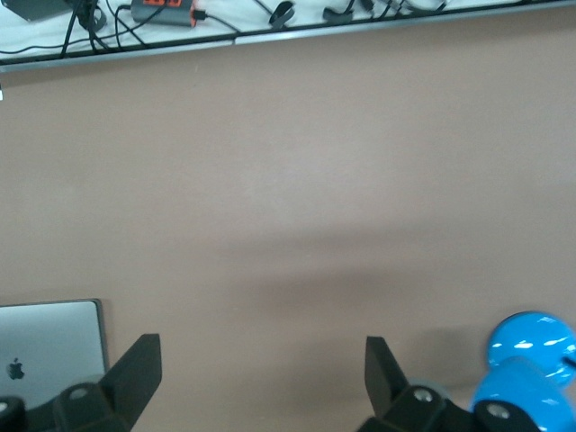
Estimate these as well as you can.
(1) Find the distance between the surface at x=261, y=316 and the camera. No need to be exact.
Solution: 574 mm.
(2) Find the distance between the surface at x=222, y=53 and the camera. No need to be exact.
Solution: 554 mm.
(3) Find the distance between the surface at x=136, y=213 and the camera. No need to be exact.
Solution: 574 mm.
(4) Find the distance between the surface at x=286, y=320 and the camera. No need to be exact.
Solution: 572 mm.
(5) Find the distance between the surface at x=459, y=288 and the camera. No need to be exact.
Solution: 559 mm.
(6) Find the distance between the surface at x=331, y=336 and the camera. No need to be exact.
Solution: 571 mm.
(7) In this picture, how far from the camera is the surface at x=189, y=154? No need to be exact.
Solution: 565 mm.
(8) How much is the distance from the surface at x=222, y=53 to the surface at x=459, y=288? No need to be exact.
Solution: 536 mm.
